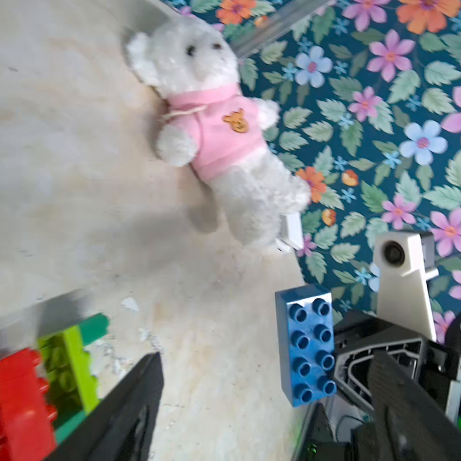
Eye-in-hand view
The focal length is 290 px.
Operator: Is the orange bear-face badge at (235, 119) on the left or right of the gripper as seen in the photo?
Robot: left
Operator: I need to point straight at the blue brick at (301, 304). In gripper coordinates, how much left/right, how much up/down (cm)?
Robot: right 1.8, down 3.9
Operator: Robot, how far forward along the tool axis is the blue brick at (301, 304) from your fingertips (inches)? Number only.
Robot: 2.5
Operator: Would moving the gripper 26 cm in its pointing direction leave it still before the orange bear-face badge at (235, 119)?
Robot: yes
